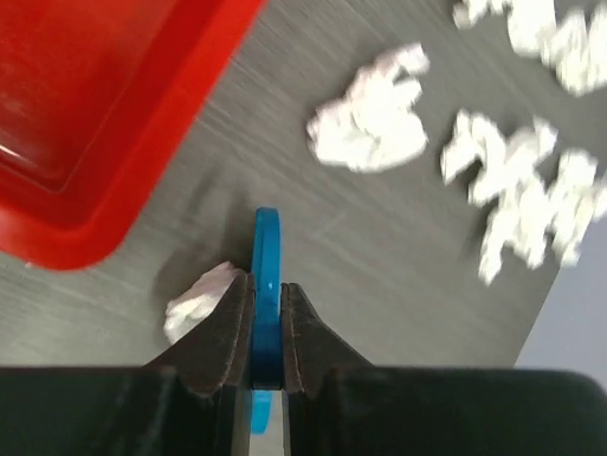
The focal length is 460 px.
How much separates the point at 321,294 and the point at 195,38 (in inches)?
7.00

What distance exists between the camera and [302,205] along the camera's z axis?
0.277 m

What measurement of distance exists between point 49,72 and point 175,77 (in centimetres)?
8.4

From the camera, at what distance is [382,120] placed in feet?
0.934

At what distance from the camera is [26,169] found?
19.9 cm

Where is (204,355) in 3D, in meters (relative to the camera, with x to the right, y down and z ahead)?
(-0.018, 0.023, 0.082)

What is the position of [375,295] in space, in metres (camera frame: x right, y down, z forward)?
(0.048, 0.046, 0.316)

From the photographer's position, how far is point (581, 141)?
16.02 inches

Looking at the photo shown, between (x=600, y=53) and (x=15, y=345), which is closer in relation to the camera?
(x=15, y=345)

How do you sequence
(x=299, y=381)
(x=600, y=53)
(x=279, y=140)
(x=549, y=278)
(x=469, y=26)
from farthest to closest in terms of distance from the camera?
1. (x=549, y=278)
2. (x=600, y=53)
3. (x=469, y=26)
4. (x=279, y=140)
5. (x=299, y=381)

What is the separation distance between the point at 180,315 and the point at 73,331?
0.052 meters

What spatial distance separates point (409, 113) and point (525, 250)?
0.528 ft

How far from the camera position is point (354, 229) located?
0.299 metres

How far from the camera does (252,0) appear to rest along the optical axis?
6.48 inches

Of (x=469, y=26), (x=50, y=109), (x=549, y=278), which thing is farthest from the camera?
(x=549, y=278)

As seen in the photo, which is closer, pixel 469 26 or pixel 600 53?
pixel 469 26

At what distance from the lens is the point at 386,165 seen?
30.2cm

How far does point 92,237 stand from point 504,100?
31.4 cm

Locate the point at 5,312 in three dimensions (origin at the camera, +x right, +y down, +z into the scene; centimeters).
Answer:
(-13.8, 3.9, 20.5)

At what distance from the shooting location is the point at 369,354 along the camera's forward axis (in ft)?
1.053

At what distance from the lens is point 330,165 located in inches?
11.13

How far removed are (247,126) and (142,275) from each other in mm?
97

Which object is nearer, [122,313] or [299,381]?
[299,381]
